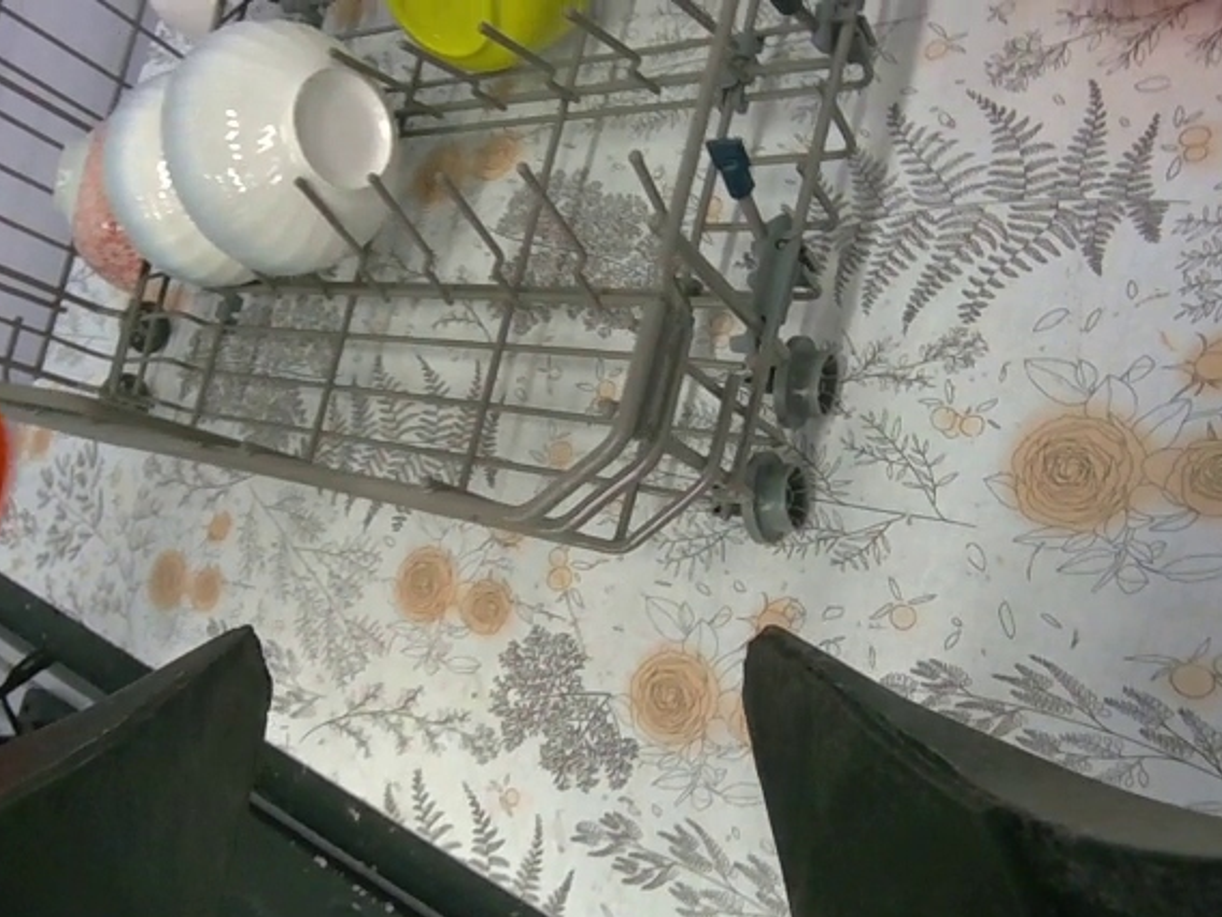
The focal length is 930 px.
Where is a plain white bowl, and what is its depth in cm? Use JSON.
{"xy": [274, 117], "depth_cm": 40.9}
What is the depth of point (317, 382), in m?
0.55
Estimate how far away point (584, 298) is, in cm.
45.1
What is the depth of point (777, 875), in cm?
35.2
